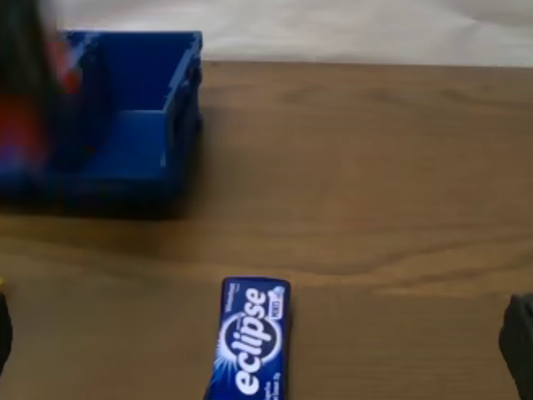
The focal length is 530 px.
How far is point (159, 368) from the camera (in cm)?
27.6
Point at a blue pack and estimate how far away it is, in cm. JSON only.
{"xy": [251, 358], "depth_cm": 24.6}
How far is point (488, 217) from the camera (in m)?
0.383
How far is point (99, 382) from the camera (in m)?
0.269
